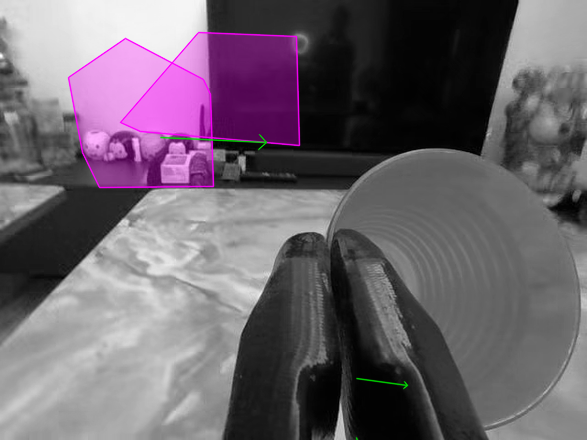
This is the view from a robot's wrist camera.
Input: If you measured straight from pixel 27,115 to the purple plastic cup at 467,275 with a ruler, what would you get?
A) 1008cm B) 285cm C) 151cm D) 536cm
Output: C
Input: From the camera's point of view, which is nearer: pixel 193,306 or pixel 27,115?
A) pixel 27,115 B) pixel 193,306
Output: B
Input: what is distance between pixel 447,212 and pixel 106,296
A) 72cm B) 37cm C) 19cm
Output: B
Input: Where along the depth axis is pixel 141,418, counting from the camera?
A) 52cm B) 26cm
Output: B
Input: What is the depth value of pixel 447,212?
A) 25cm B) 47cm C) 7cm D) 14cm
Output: D
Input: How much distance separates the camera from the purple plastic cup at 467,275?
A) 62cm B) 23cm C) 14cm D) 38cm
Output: C
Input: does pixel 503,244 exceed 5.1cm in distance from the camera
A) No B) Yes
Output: B
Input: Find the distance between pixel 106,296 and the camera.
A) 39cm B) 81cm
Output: A
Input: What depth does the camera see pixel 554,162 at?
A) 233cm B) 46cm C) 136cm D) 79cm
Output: C
